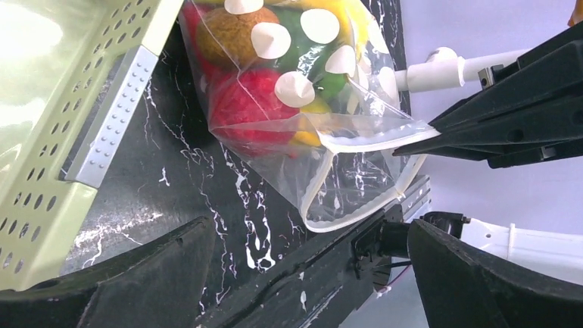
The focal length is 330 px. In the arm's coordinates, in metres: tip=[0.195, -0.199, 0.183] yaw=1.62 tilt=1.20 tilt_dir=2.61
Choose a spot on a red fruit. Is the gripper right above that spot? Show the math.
Red fruit: at (244, 101)
Spot straight below the gripper: (127, 210)
Offset right in the picture ≈ 0.039 m
Offset up in the picture ≈ 0.078 m
Picture right, in the arm's axes = (cos(yaw), sin(yaw)) = (cos(1.62), sin(1.62)) = (-0.049, 0.999)
Picture up, in the arm's axes = (-sin(yaw), cos(yaw)) = (-0.999, -0.049)
Move = offset right × picture right + offset up × picture up = 0.039 × (-0.049, 0.999) + 0.078 × (-0.999, -0.049) = (-0.080, 0.035) m
Target = tip + move = (0.195, -0.199) + (-0.080, 0.035) = (0.115, -0.164) m
Distance to move = √((-0.080)² + 0.035²) = 0.087 m
Lined up (within 0.02 m)? 0.087 ≥ 0.02, so no
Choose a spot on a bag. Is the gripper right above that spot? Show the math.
Bag: at (291, 60)
Spot straight below the gripper: (127, 210)
Offset right in the picture ≈ 0.051 m
Offset up in the picture ≈ 0.105 m
Picture right, in the arm's axes = (cos(yaw), sin(yaw)) = (cos(1.62), sin(1.62)) = (-0.049, 0.999)
Picture up, in the arm's axes = (-sin(yaw), cos(yaw)) = (-0.999, -0.049)
Move = offset right × picture right + offset up × picture up = 0.051 × (-0.049, 0.999) + 0.105 × (-0.999, -0.049) = (-0.107, 0.046) m
Target = tip + move = (0.195, -0.199) + (-0.107, 0.046) = (0.088, -0.153) m
Distance to move = √((-0.107)² + 0.046²) = 0.116 m
Lined up (within 0.02 m)? 0.116 ≥ 0.02, so no
